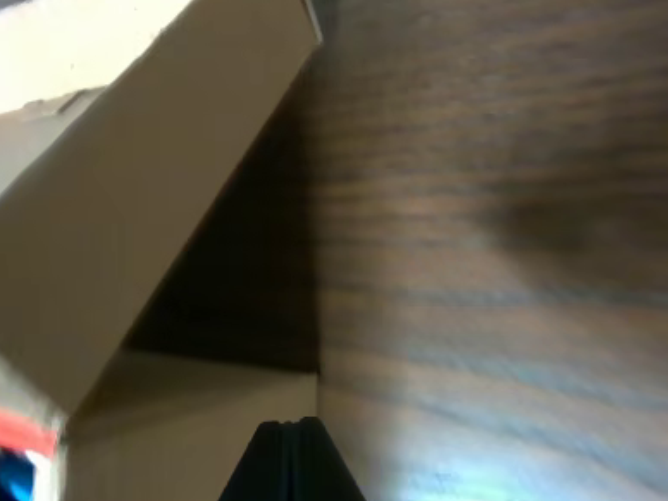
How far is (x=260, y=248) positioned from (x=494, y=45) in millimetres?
98

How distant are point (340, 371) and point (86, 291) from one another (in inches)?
3.96

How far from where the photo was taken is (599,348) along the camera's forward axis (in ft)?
0.48

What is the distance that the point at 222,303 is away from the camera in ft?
0.67

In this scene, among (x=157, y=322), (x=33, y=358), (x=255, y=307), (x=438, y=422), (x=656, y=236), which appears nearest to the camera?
(x=33, y=358)

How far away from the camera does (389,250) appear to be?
0.17 meters

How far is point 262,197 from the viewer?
198 mm

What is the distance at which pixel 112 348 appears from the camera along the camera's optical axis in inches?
4.09

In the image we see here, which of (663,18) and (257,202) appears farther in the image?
(257,202)

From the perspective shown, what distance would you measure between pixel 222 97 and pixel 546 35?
0.299 ft

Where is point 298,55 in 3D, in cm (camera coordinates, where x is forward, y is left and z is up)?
(16.6, 1.1, 5.8)

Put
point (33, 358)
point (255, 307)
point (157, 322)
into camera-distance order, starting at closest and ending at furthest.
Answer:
point (33, 358), point (255, 307), point (157, 322)

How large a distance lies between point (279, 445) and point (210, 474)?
0.205 ft

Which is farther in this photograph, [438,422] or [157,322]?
[157,322]

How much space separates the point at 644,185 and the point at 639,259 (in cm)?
1.9

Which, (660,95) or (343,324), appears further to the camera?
(343,324)

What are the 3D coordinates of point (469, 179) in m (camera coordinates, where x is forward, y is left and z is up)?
(0.165, -0.039, 0.020)

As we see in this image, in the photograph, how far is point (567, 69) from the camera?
0.15 m

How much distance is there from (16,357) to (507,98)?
0.455 ft

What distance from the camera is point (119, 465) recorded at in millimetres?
108

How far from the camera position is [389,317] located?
174 millimetres

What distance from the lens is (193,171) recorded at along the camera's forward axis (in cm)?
12.4

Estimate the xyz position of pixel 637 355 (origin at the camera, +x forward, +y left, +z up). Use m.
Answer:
(0.143, -0.075, -0.026)
